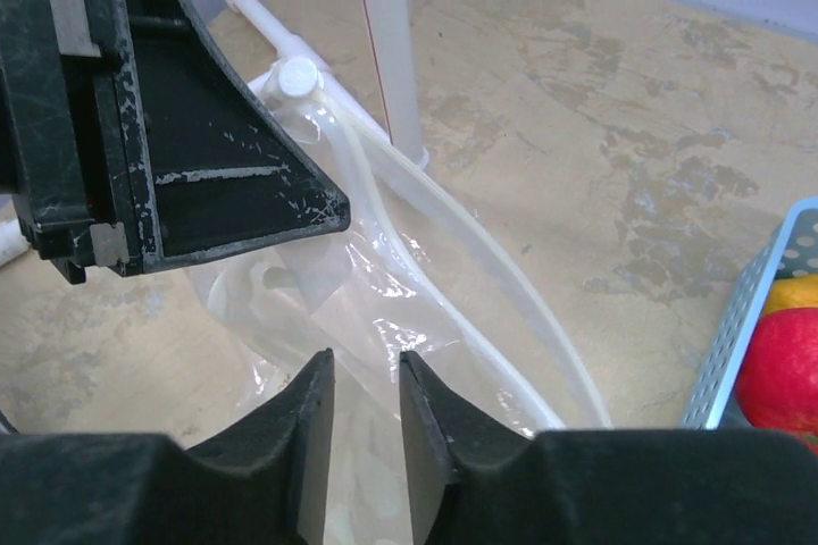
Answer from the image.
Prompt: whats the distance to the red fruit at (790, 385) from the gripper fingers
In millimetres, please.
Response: 239

